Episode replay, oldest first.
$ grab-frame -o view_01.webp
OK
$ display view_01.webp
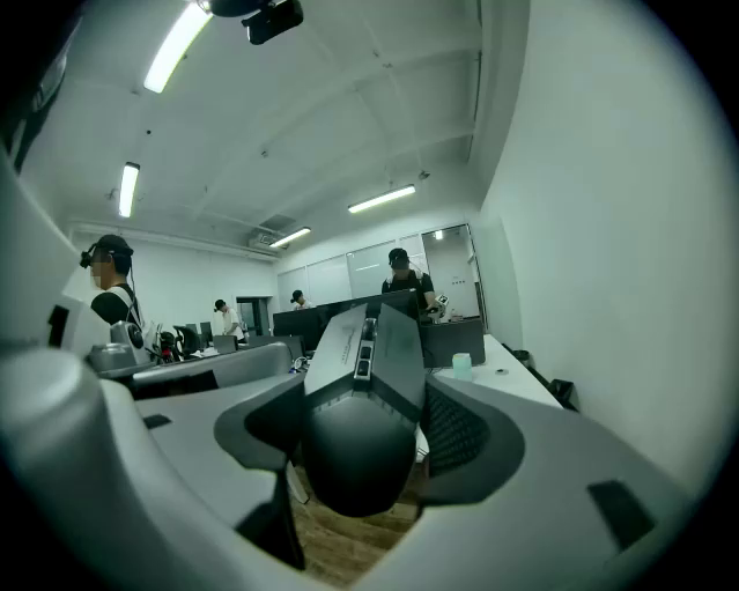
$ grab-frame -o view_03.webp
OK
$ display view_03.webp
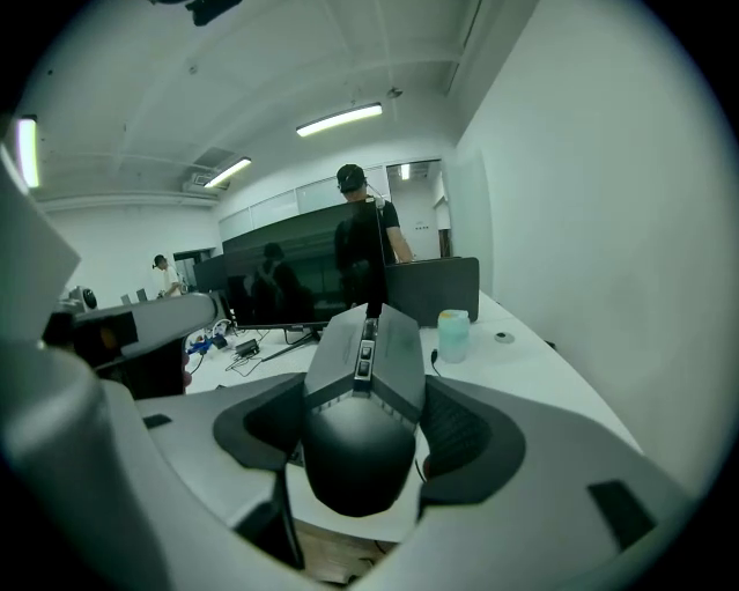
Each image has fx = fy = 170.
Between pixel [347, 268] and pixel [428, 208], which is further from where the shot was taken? Pixel [428, 208].
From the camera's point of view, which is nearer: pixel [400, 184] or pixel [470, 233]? Pixel [470, 233].
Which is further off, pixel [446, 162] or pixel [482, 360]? Pixel [446, 162].
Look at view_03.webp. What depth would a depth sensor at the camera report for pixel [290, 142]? Approx. 2.38 m.
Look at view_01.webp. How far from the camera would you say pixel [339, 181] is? Approx. 2.99 m.
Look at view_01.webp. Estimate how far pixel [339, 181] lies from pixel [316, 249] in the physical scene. Approx. 1.67 m.
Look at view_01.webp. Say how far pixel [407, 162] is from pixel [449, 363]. Approx. 3.30 m.
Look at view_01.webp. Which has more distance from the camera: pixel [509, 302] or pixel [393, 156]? Pixel [393, 156].
